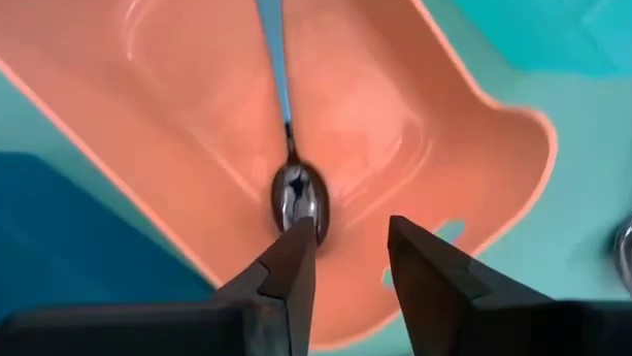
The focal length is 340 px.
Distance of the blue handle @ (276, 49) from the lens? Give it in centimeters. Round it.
19 centimeters
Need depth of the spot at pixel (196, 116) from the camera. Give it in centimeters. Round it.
19 centimeters
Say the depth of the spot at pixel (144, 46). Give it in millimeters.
184 millimeters
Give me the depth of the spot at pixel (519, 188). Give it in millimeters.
140 millimeters
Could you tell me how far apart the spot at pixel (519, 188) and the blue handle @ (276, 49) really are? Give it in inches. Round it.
5 inches
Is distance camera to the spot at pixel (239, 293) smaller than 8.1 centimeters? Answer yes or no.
yes
